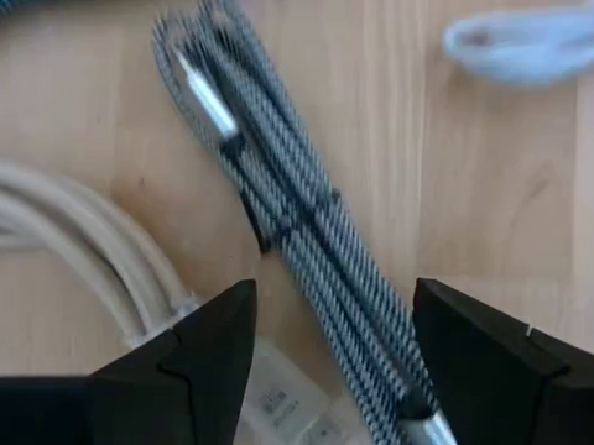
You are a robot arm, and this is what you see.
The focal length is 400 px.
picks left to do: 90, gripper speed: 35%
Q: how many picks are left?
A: 90 picks left
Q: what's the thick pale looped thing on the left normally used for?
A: It looks like a cable, used to carry power or data between devices.
Q: Which side of the fingers is the beige coil at 32,235 on, and how far over? In centimeters, please. No need to be exact.
A: 8 cm to the left
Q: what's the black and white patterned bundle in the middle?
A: It's a braided cable folded up into a long bundle.
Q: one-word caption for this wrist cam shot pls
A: Cables
